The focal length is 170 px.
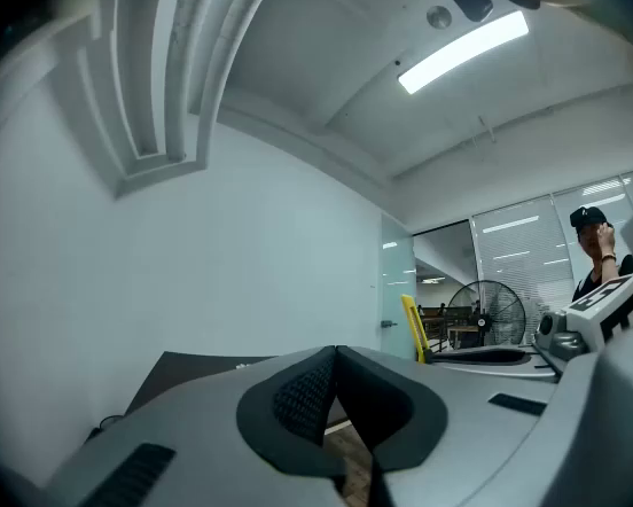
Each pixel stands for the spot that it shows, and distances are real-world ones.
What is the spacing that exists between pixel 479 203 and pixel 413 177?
4.989ft

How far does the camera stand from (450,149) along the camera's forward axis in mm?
2619

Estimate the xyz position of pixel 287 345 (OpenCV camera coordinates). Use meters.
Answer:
(-0.256, 0.765, 1.329)

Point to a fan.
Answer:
[485, 314]

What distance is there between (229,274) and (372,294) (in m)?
1.657

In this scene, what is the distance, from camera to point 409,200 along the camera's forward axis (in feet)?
10.553

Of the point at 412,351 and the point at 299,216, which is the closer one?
the point at 299,216

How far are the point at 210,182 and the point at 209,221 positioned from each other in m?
0.347

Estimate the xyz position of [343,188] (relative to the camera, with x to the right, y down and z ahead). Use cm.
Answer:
(35.5, -88.7, 226.8)

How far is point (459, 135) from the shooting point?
85.02 inches

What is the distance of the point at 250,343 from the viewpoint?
3.850ft

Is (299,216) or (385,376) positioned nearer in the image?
(385,376)

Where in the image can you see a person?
(596, 254)

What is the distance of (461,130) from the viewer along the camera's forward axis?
2036 millimetres

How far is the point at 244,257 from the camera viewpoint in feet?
4.348

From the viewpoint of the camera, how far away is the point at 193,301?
1039mm

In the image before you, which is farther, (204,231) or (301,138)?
(301,138)

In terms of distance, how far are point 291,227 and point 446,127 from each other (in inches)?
122.62

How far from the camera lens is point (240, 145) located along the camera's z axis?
151.0 centimetres
